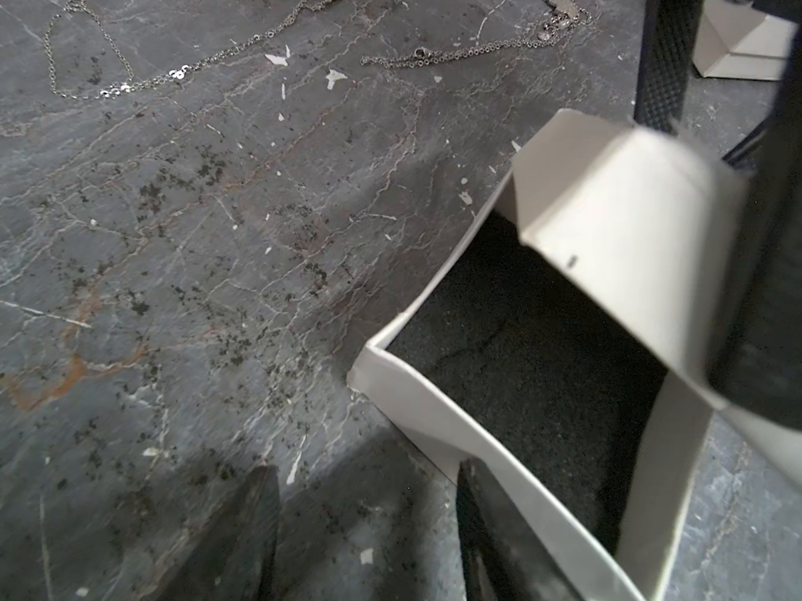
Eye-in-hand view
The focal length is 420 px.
Relative to the gripper, the jewelry box at pixel x=612, y=237 is on the right.
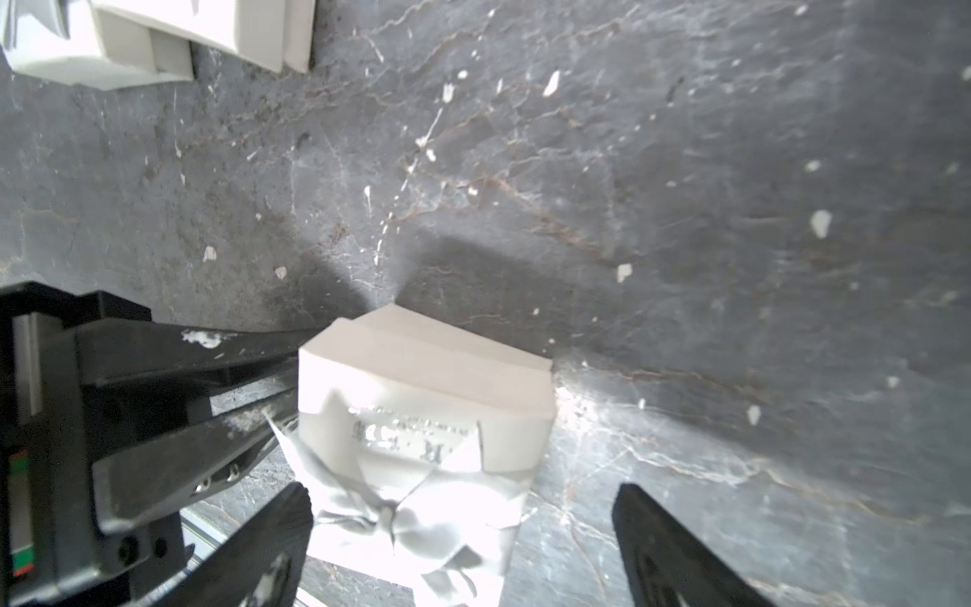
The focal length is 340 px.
Relative to the gripper, the crumpled white bow at pixel x=415, y=515 is on the left.
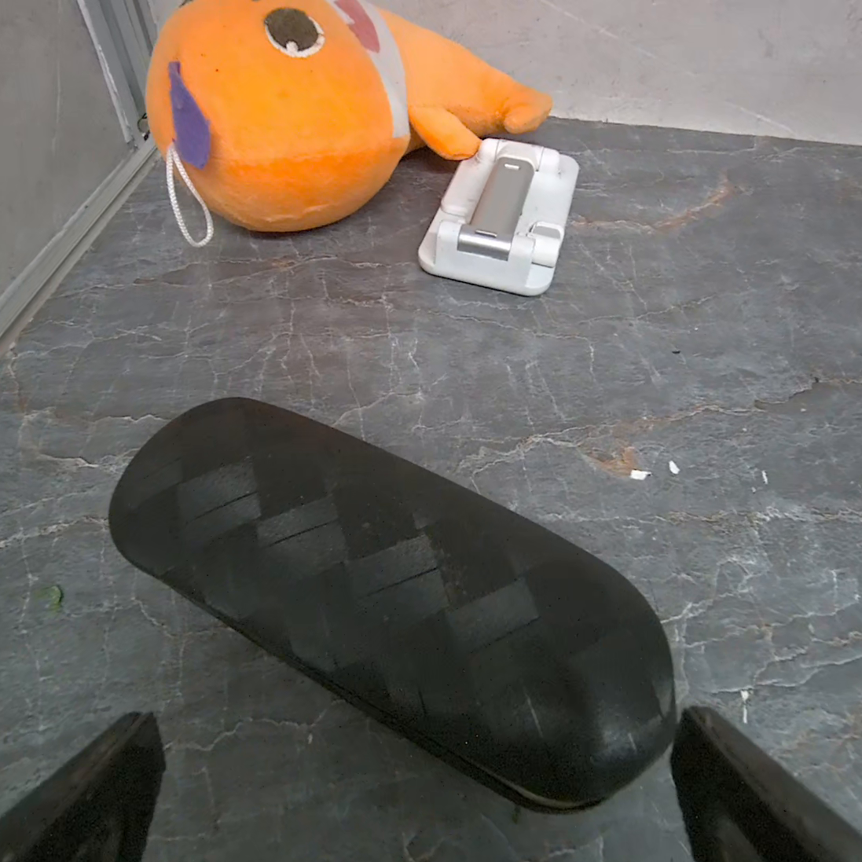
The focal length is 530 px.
Relative to the gripper, the orange plush toy at pixel x=283, y=123 is on the left.
